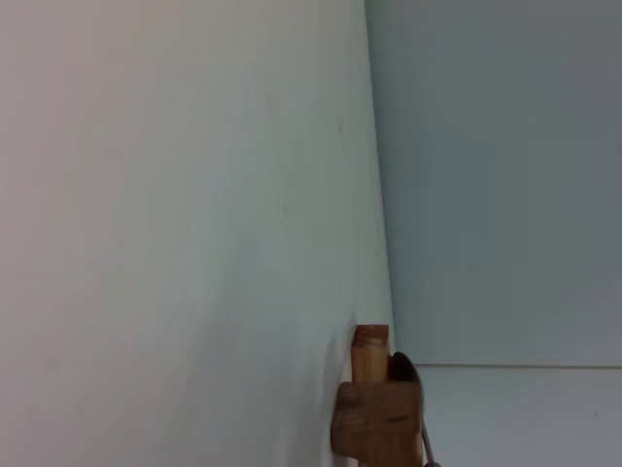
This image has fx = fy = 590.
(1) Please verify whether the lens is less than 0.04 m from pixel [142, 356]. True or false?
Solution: false
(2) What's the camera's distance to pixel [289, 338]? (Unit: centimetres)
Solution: roughly 15.1 cm
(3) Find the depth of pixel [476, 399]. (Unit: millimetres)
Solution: roughly 634 mm
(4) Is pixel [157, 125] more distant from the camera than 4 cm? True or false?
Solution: true
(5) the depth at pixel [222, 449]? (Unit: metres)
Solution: roughly 0.099 m
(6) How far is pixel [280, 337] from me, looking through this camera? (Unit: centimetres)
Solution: roughly 14.2 cm
